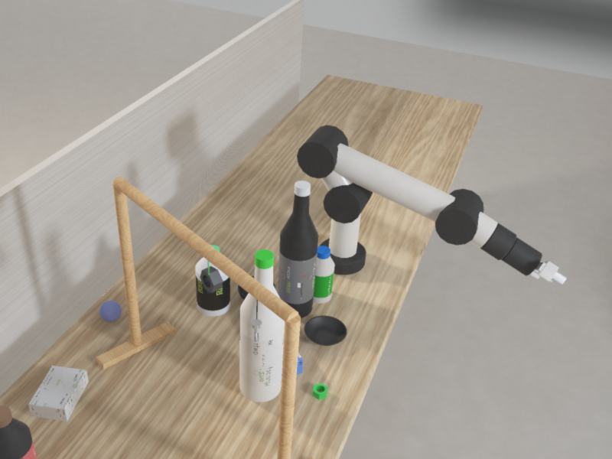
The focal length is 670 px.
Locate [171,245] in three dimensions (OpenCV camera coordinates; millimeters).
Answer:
(-317, 37, 1586)

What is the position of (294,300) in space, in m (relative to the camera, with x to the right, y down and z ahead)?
(-0.024, 0.144, 1.370)

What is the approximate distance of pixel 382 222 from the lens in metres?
1.720

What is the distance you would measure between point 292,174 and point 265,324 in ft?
2.814

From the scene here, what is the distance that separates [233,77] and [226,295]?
894mm

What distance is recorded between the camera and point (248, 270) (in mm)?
1524

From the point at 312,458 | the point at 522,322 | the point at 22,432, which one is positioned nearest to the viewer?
the point at 22,432

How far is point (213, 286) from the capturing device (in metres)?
0.980

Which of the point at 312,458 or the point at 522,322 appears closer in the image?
the point at 312,458

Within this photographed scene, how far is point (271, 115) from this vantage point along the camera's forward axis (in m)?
2.419

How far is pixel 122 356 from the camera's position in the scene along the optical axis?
4.153 feet

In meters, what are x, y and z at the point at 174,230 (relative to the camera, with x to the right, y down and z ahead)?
(-0.194, 0.002, 0.989)

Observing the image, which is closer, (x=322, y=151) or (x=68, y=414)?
(x=68, y=414)

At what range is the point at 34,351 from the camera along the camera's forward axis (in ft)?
4.716

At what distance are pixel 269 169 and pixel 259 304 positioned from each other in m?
0.870

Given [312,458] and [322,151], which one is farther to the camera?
[322,151]

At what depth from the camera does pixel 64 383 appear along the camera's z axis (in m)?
1.176

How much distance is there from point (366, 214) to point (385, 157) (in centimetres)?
33.6

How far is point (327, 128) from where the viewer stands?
56.57 inches

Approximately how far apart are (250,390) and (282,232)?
0.308 meters

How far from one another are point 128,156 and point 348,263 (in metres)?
0.581

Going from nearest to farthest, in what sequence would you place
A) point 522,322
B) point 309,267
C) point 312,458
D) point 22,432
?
1. point 22,432
2. point 312,458
3. point 309,267
4. point 522,322

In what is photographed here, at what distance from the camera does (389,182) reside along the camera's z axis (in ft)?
4.557
